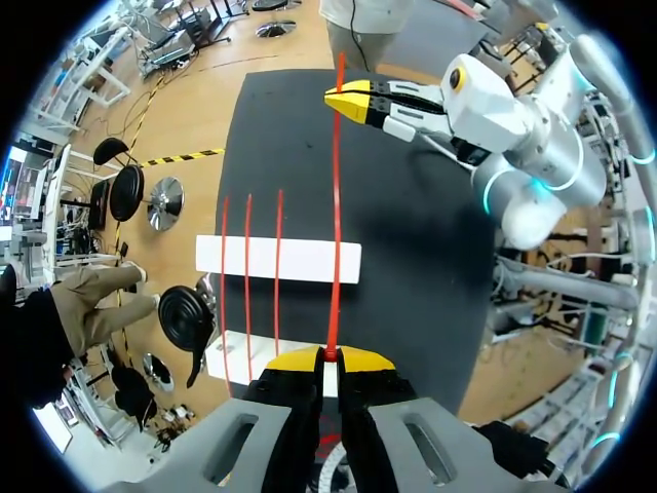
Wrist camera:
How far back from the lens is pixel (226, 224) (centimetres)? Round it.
About 43 cm.
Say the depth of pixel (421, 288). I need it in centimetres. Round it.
I'd estimate 46 cm.
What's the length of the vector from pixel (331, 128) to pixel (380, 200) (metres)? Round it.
I get 0.20 m.
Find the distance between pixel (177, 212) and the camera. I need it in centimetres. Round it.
It's 115 cm away.
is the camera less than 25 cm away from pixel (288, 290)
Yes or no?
No.
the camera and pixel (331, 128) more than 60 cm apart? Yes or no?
No.
